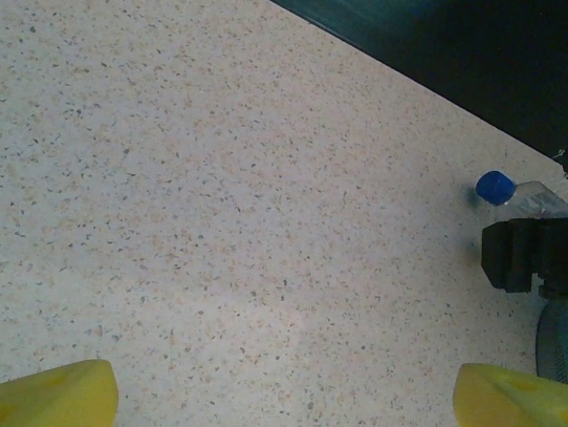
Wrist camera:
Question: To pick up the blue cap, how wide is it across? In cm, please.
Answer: 3.4 centimeters.

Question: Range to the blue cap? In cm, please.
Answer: 40.9 centimeters.

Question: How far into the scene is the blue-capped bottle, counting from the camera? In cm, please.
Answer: 40.9 centimeters.

